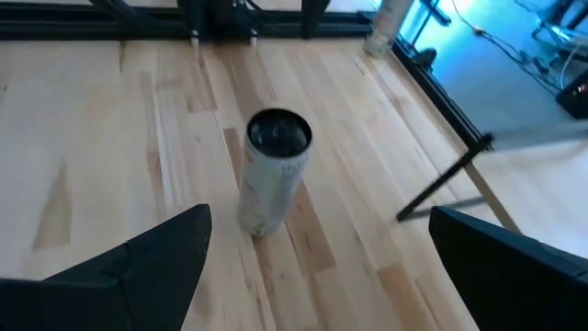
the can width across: 5.3 cm
